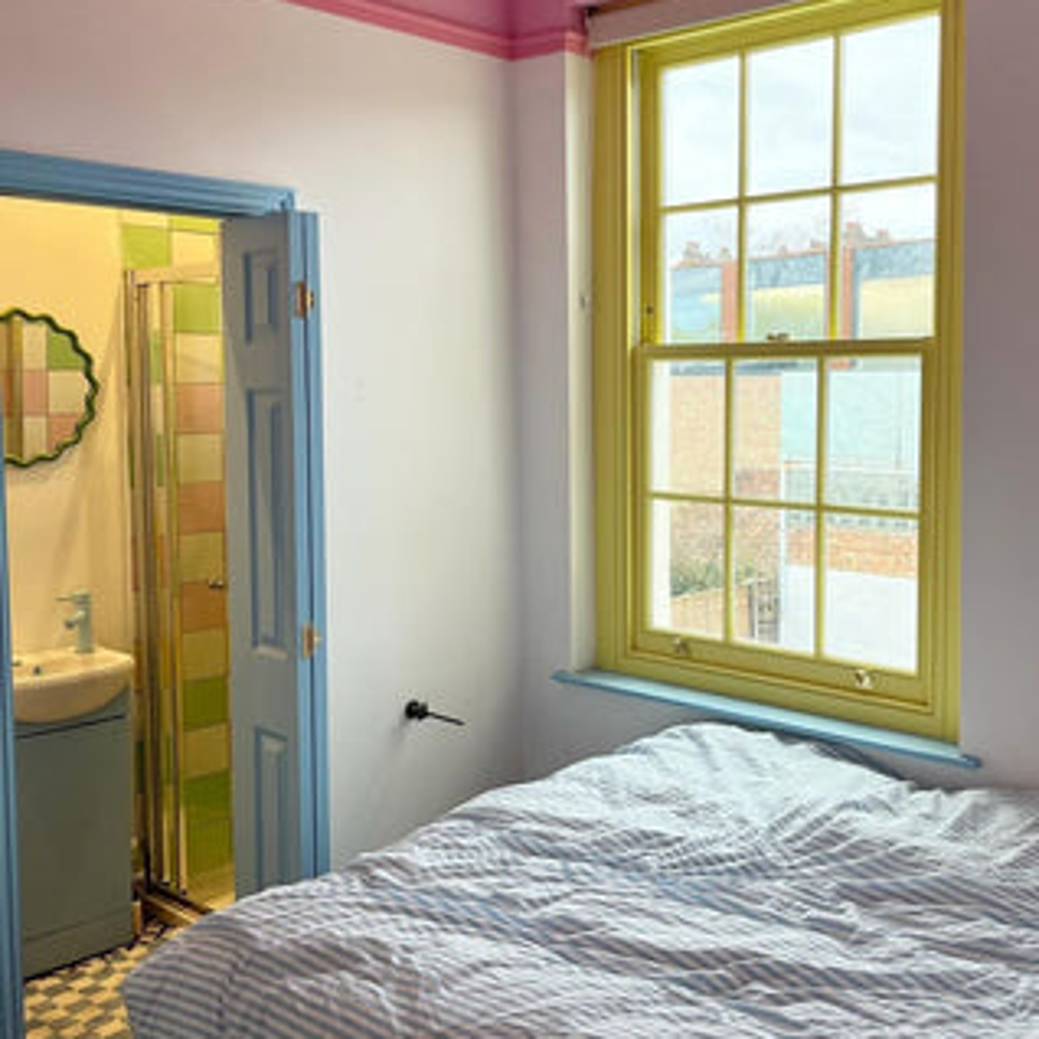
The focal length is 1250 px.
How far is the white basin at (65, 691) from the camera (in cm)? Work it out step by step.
Opposite edges: (12, 691), (132, 680)
Physical size ~ 36.9 cm
Apparent size = sqrt((132 - 12)**2 + (691 - 680)**2) = 121 px
Distance from the camera = focal length * physical size / apparent size = 1250 * 36.9 / 121 = 381.2 cm
